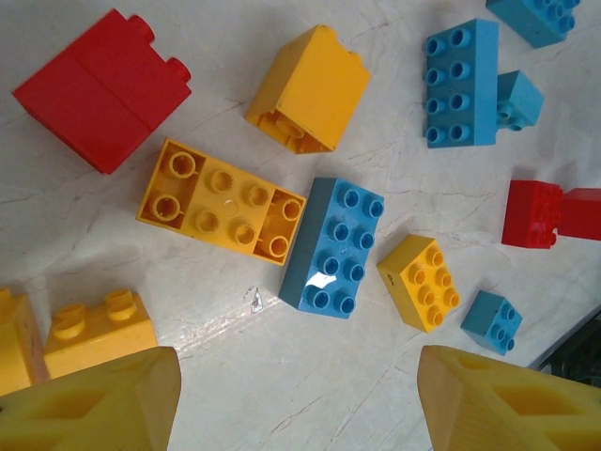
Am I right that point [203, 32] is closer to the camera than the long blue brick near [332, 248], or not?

Yes.

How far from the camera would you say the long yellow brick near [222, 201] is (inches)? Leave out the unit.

5.6

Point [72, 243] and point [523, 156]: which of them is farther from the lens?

point [523, 156]

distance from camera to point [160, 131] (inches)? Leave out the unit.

5.8

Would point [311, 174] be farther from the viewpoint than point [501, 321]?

No.

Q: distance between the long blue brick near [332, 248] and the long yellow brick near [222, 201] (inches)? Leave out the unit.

2.3

